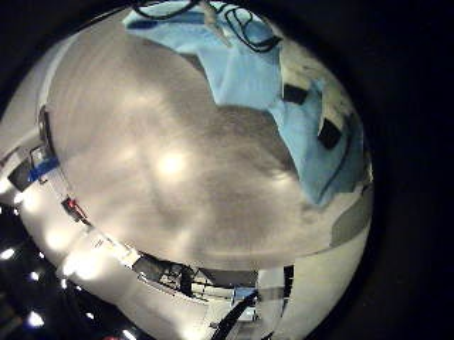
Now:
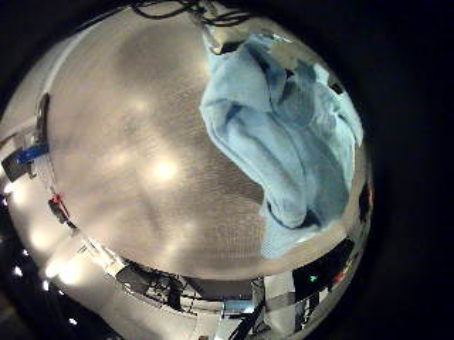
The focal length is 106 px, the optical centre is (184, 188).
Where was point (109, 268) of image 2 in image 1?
[126, 259]
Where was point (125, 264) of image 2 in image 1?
[140, 254]
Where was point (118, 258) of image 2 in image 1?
[133, 249]
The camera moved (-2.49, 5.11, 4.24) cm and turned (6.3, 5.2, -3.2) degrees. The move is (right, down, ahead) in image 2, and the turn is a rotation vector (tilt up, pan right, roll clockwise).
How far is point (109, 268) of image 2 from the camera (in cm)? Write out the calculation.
Match in image 1: (126, 259)
Lens distortion: too large to triangulate
Estimated depth ≈ 144.6 cm
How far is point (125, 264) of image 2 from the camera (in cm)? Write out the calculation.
Match in image 1: (140, 254)
Lens distortion: too large to triangulate
Estimated depth ≈ 93.7 cm
